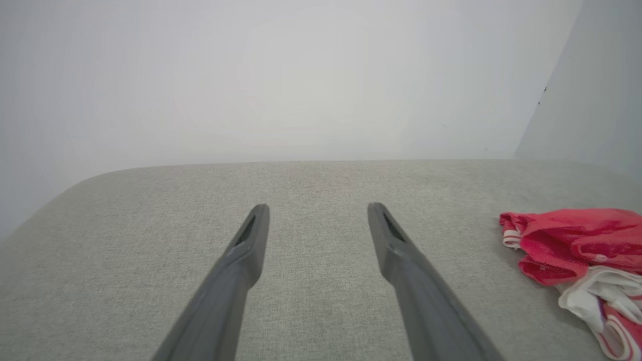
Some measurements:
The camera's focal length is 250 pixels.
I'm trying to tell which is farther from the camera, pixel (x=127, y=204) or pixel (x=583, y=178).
pixel (x=583, y=178)
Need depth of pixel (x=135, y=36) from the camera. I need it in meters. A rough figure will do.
0.45
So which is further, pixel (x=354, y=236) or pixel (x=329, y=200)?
pixel (x=329, y=200)
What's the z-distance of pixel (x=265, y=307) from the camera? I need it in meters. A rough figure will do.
0.20
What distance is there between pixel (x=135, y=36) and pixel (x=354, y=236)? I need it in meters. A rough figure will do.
0.54
